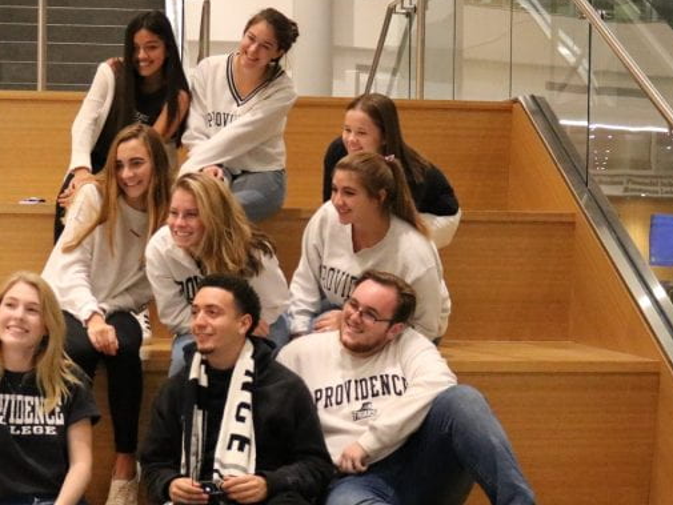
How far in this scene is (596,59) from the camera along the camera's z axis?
4660 millimetres

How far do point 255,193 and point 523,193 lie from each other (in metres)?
1.31

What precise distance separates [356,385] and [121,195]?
35.9 inches

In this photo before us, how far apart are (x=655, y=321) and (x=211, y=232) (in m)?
1.29

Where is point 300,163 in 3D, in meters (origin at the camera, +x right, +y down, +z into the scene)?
(-0.14, -0.36, 5.49)

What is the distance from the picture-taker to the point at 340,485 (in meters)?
3.22

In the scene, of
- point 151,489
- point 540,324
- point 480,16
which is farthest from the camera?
point 480,16

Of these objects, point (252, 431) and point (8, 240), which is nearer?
point (252, 431)

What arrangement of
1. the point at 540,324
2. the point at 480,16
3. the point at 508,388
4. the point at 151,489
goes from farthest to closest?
the point at 480,16 → the point at 540,324 → the point at 508,388 → the point at 151,489

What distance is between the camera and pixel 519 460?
12.2 ft

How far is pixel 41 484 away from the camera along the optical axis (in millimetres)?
3103

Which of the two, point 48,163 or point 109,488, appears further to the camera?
point 48,163

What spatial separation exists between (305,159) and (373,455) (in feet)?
7.88

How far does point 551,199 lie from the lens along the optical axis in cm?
488

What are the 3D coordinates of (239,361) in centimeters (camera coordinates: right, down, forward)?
(-23, 26, 320)

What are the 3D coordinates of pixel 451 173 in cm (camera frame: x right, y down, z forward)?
(45, -31, 536)

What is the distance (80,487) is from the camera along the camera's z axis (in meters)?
3.05

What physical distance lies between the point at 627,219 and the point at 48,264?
5.85 ft

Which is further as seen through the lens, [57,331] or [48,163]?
[48,163]

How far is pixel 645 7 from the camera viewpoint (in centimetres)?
440

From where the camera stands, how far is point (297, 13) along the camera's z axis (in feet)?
38.2

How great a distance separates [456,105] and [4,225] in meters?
1.97

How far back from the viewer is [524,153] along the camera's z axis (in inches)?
207
